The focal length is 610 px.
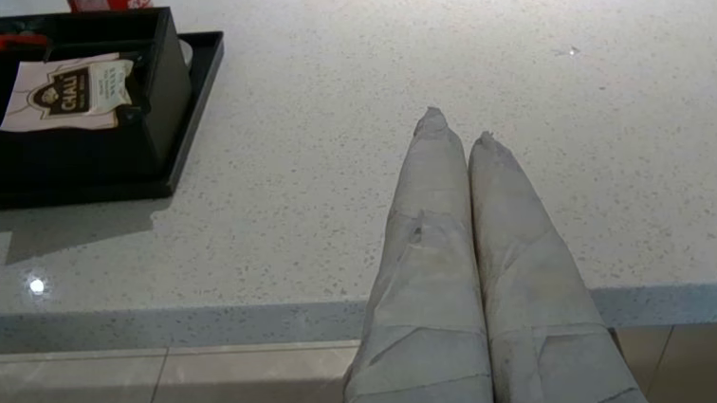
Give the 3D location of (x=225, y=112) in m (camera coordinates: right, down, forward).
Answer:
(-0.107, -0.073, 0.509)

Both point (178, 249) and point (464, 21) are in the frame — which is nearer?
point (178, 249)

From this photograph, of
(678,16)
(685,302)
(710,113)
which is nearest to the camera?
(685,302)

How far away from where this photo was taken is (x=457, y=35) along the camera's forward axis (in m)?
0.583

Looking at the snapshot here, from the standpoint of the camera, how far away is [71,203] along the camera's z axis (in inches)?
17.21

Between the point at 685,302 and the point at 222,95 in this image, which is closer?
the point at 685,302

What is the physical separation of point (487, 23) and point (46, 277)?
0.442 m

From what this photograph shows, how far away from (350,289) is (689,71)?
1.219 feet

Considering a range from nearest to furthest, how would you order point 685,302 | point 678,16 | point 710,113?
point 685,302 → point 710,113 → point 678,16

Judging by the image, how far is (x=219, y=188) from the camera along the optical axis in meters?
0.439

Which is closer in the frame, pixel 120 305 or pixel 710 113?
pixel 120 305

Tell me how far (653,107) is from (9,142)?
1.567ft

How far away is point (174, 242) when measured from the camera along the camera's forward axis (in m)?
0.403

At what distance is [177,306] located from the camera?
14.59 inches

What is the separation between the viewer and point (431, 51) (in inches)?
22.25

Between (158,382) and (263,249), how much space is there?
3.485 feet

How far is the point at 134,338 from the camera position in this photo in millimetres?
382

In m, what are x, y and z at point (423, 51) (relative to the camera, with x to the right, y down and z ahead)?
(0.062, -0.140, 0.566)

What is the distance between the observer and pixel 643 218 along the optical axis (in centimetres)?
39.2

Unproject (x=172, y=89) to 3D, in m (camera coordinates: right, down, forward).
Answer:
(-0.137, -0.083, 0.469)

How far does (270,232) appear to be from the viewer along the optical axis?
404 mm

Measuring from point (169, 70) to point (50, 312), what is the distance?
0.187m

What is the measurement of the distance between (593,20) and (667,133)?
18.8 centimetres
